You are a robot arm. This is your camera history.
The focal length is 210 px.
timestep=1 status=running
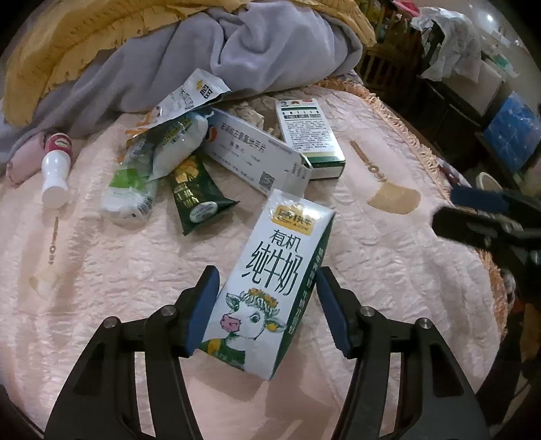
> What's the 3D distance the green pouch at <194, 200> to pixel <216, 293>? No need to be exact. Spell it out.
Eight centimetres
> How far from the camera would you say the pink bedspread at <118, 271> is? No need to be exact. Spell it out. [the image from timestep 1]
Fourteen centimetres
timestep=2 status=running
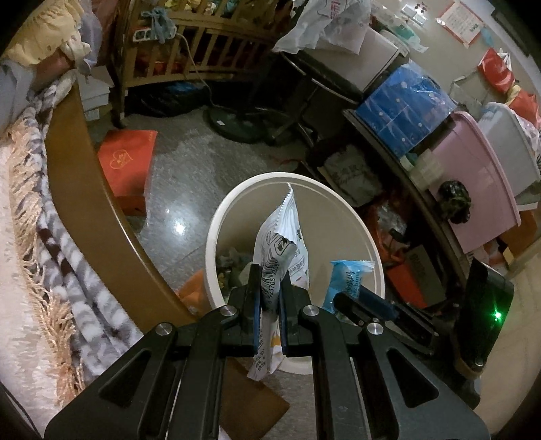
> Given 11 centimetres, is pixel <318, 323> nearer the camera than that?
Yes
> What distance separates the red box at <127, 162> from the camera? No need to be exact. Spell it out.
Fifty-five centimetres
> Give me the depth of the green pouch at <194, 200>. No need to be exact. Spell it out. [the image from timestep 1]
Sixteen centimetres
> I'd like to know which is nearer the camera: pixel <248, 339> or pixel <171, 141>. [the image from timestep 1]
Pixel <248, 339>
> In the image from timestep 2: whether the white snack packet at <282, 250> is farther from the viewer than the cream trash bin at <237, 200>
No
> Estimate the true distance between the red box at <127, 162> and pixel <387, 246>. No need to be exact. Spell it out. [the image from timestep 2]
One hundred four centimetres
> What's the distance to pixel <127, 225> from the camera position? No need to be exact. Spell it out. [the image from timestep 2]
Seventeen centimetres
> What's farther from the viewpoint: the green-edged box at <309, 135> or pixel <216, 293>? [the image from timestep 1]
The green-edged box at <309, 135>
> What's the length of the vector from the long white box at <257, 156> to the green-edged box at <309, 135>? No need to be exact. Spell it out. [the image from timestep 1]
Six centimetres
